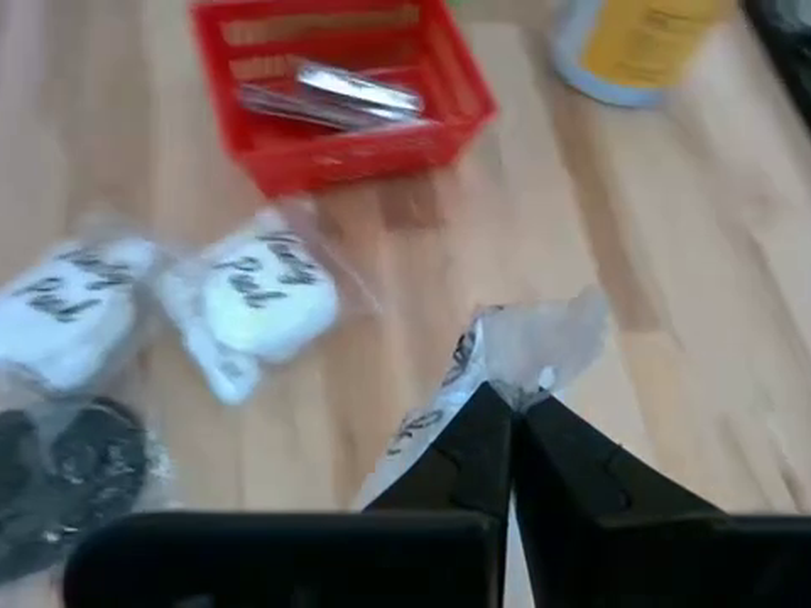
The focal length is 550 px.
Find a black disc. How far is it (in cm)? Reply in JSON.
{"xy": [22, 482], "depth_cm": 23.9}
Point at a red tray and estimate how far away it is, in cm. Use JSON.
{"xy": [391, 39], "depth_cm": 37.1}
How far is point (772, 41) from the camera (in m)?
0.472
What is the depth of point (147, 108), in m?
0.343
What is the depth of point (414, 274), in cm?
32.9
